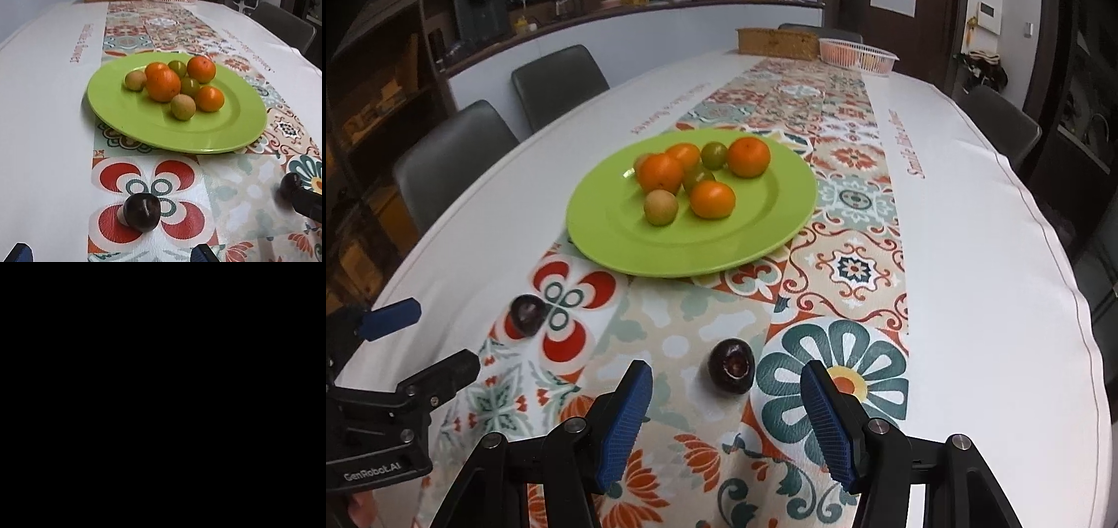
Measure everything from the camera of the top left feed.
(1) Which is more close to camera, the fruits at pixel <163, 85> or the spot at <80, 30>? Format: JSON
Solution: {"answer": "fruits at pixel <163, 85>"}
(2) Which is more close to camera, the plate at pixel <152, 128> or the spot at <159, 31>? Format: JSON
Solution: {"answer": "plate at pixel <152, 128>"}
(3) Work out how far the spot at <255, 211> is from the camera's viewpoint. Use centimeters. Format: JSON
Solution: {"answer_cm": 18}
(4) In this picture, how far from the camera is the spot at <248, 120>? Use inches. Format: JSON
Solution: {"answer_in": 10}
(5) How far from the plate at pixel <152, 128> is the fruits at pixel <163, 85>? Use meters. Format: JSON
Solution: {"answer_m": 0.06}
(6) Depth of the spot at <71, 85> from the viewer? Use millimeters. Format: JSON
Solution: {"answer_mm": 308}
